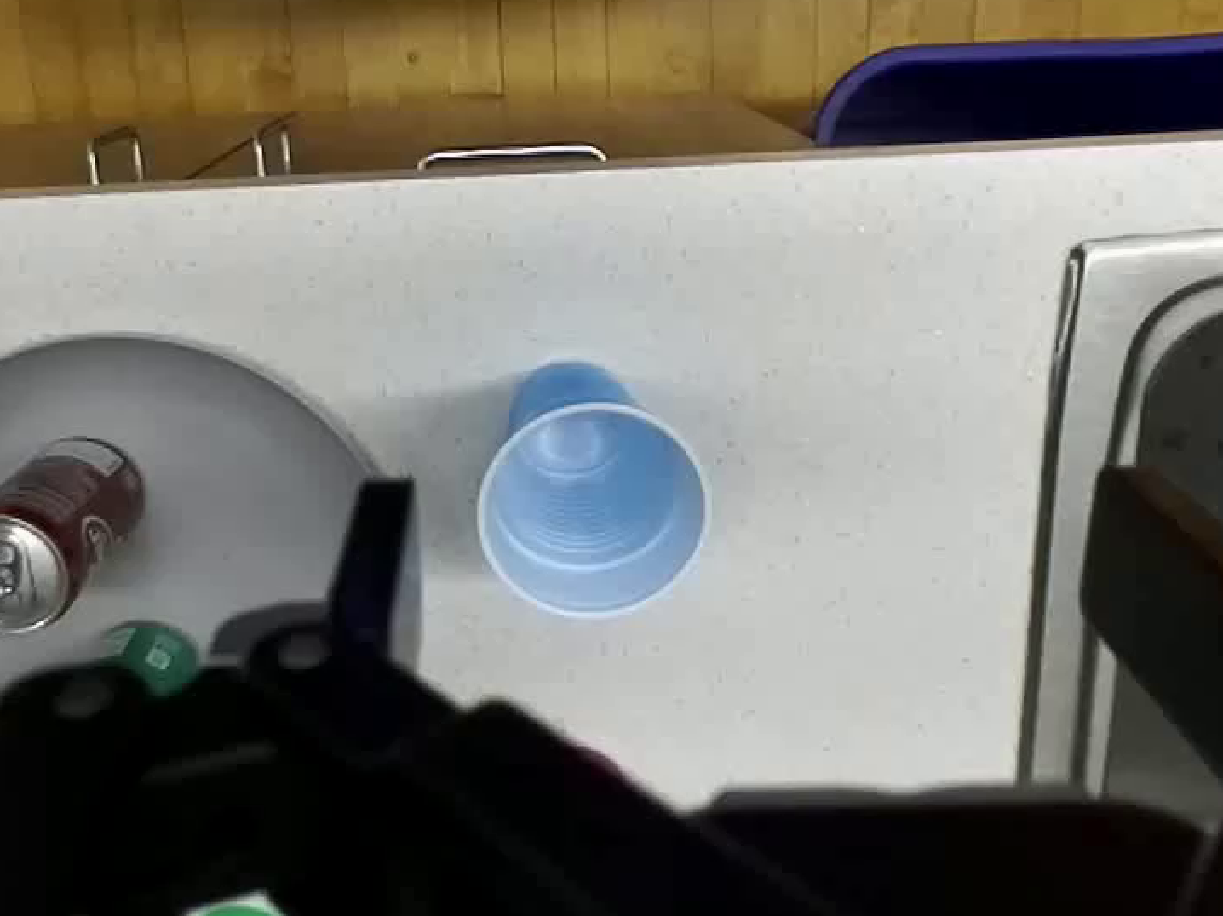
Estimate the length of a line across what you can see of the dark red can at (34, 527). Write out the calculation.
True size ≈ 5.3 cm
Edges: (0, 486), (83, 585)
Size in pixels = sqrt((83 - 0)^2 + (585 - 486)^2) = 129 px
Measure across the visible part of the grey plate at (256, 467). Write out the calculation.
True size ≈ 14.7 cm
Edges: (44, 346), (151, 619)
Size in pixels = sqrt((151 - 44)^2 + (619 - 346)^2) = 293 px
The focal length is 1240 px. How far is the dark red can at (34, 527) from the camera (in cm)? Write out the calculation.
Depth = focal length * true size / size in pixels = 1240 * 5.3 / 129 = 50.9 cm
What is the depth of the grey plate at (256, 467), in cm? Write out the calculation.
Depth = focal length * true size / size in pixels = 1240 * 14.7 / 293 = 62.2 cm
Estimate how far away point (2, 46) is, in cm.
136.9
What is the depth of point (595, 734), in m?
0.653
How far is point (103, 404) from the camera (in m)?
0.589
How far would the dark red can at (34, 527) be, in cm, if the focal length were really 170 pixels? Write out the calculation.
Depth = focal length * true size / size in pixels = 170 * 5.3 / 129 = 7.0 cm
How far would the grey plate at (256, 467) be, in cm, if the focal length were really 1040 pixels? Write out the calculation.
Depth = focal length * true size / size in pixels = 1040 * 14.7 / 293 = 52.2 cm
